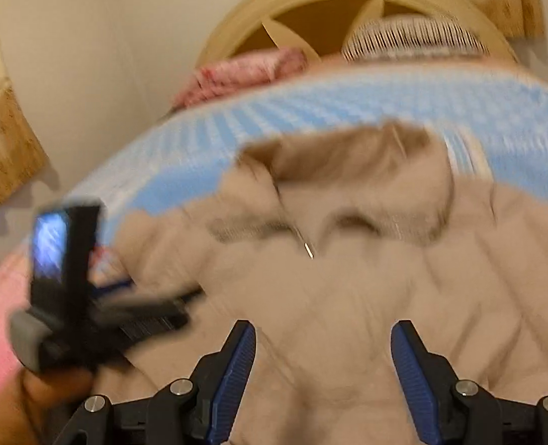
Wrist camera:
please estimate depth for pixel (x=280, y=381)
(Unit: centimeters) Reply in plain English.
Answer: About 15 centimeters.
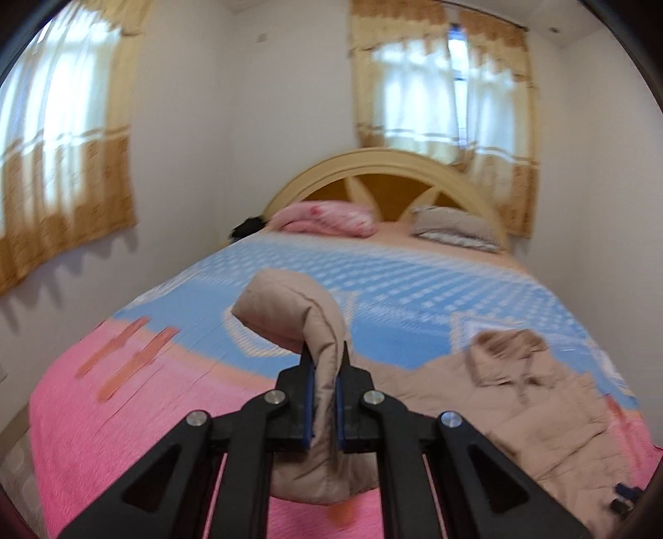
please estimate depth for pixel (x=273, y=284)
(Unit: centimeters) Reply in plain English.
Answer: About 12 centimeters.
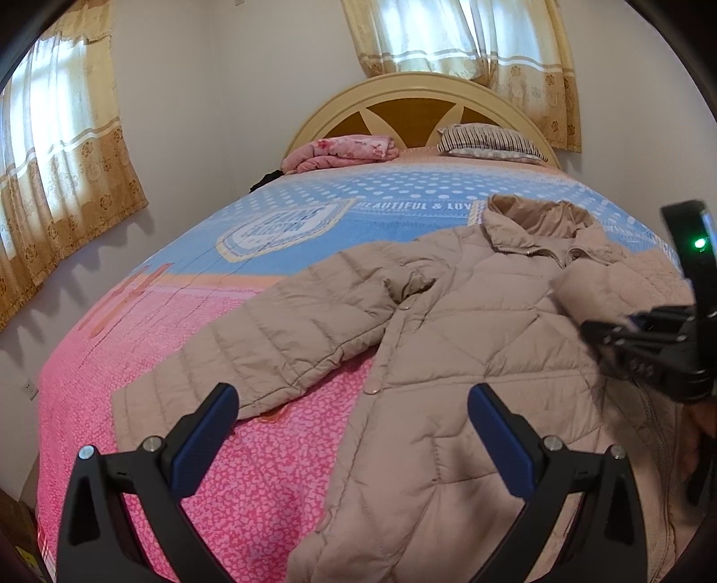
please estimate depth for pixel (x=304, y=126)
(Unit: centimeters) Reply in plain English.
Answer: About 148 centimeters.
